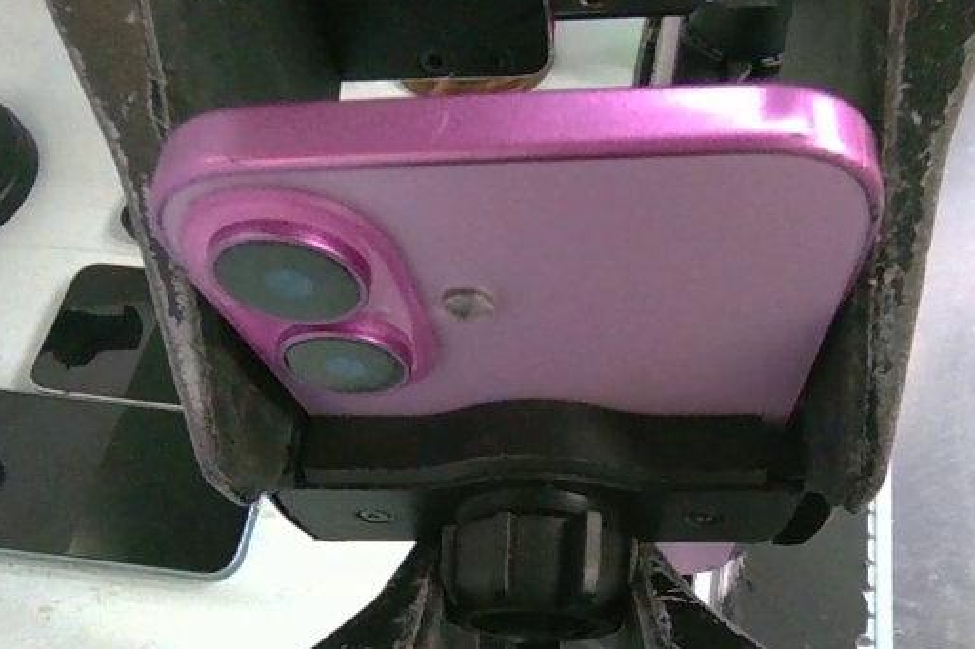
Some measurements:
From one end to the other, the purple phone is roughly 6.9 cm.
Looking through the camera, the purple phone is about 8.0 cm away.
